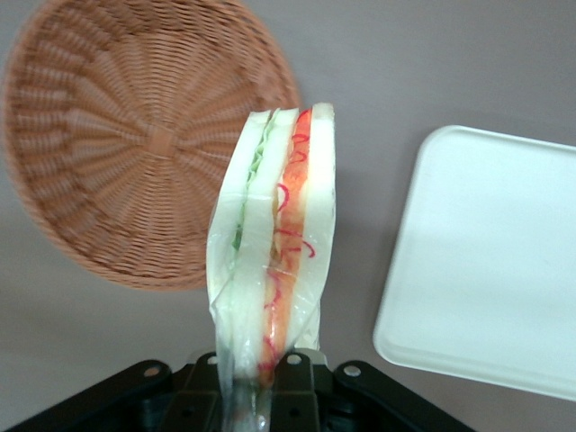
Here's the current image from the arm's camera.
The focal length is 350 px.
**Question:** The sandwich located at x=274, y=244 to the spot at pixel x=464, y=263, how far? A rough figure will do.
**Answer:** 31 centimetres

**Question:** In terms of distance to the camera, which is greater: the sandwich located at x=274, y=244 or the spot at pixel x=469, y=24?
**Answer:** The spot at pixel x=469, y=24

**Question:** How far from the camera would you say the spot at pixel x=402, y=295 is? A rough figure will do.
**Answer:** 39 centimetres

